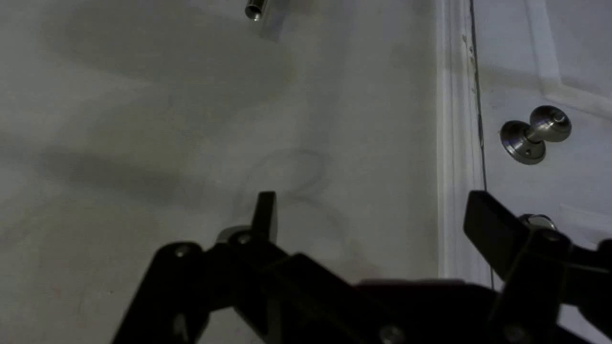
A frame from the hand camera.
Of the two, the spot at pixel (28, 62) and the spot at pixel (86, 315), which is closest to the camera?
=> spot at pixel (86, 315)
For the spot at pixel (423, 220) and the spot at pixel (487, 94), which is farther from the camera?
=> spot at pixel (487, 94)
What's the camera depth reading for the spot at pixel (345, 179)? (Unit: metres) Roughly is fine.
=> 0.39
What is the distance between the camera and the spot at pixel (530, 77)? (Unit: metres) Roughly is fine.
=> 0.50
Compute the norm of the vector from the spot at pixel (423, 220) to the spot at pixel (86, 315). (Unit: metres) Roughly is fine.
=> 0.34
